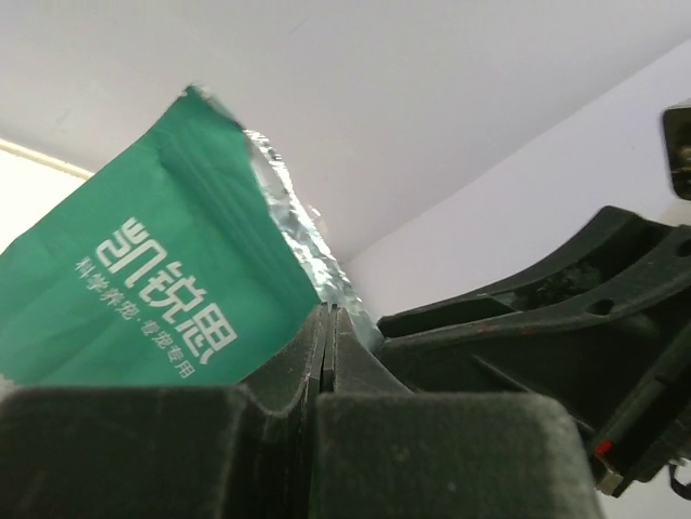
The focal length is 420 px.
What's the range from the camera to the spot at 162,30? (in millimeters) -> 440 millimeters
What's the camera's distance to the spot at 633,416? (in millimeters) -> 145 millimeters
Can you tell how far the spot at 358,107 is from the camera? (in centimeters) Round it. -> 63 centimeters
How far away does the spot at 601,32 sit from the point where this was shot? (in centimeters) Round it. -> 67 centimeters
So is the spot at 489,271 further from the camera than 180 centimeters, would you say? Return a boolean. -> false
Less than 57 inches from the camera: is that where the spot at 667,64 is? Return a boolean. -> true
